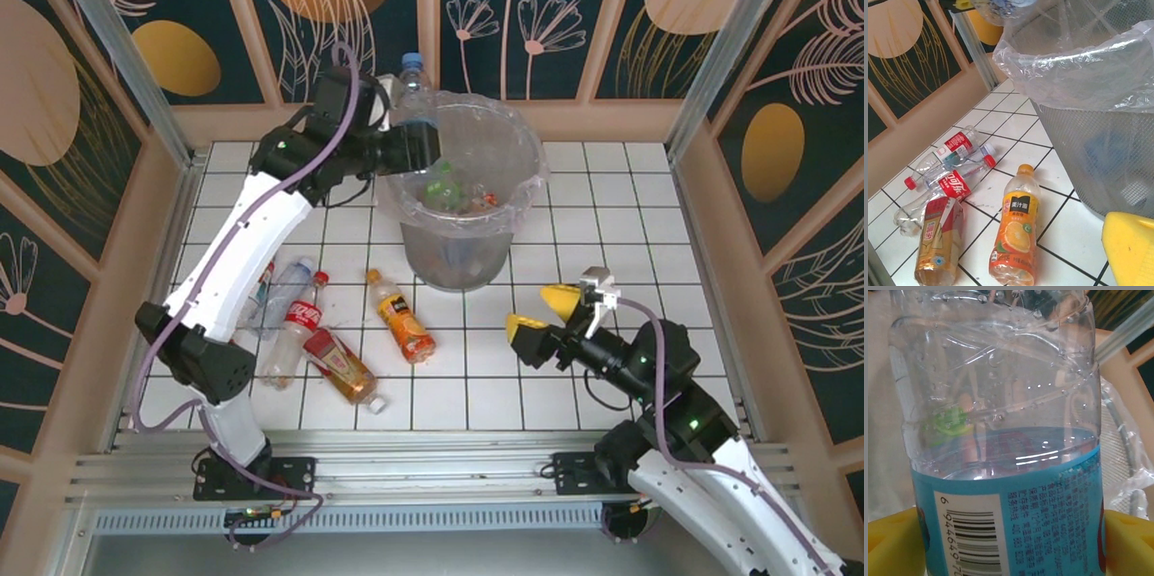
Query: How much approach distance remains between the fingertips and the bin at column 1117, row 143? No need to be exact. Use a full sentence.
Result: In the gripper's forward direction, the gap from the tips to the bin at column 1117, row 143 measures 0.16m.
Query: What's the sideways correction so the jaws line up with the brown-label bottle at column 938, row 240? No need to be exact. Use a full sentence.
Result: I need to move sideways to line up with the brown-label bottle at column 938, row 240, and the move is 0.06m to the left.
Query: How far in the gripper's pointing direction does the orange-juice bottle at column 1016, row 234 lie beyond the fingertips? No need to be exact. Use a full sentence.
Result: For the fingertips to be even with the orange-juice bottle at column 1016, row 234, the arm must advance 0.19m.
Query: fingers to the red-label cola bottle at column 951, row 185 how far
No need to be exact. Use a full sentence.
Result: The red-label cola bottle at column 951, row 185 sits 0.44m from the gripper's fingertips.
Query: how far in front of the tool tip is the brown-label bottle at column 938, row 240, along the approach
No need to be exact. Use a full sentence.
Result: Looking down the gripper's axis, the fingertips are behind the brown-label bottle at column 938, row 240 by 0.22m.
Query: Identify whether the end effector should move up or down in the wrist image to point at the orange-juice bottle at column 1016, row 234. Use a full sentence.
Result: For the jaws to point directly at the orange-juice bottle at column 1016, row 234, the camera frame direction is down.
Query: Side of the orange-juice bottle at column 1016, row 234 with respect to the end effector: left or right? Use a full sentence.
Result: The lateral correction needed for the orange-juice bottle at column 1016, row 234 is to the right.
